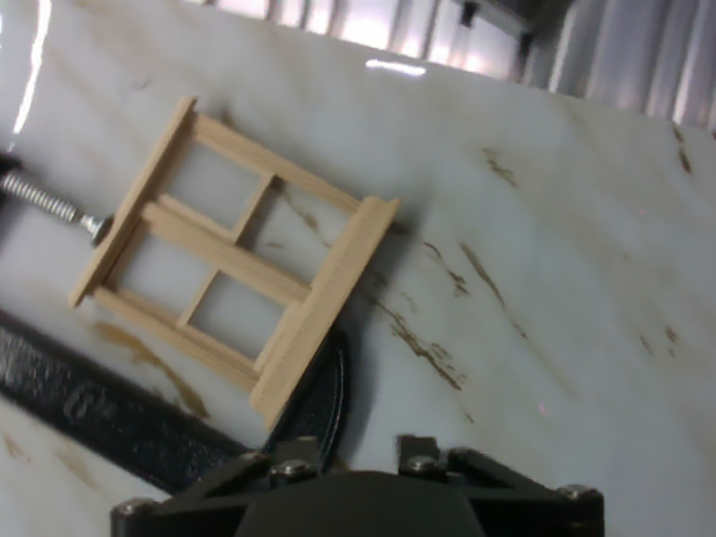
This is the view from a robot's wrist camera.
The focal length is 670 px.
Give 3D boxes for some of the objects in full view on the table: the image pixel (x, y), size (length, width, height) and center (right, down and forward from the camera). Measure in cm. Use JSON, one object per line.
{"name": "wooden window frame", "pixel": [312, 309], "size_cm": [14.7, 14.5, 2.3], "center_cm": [-7.5, -0.8, 41.6]}

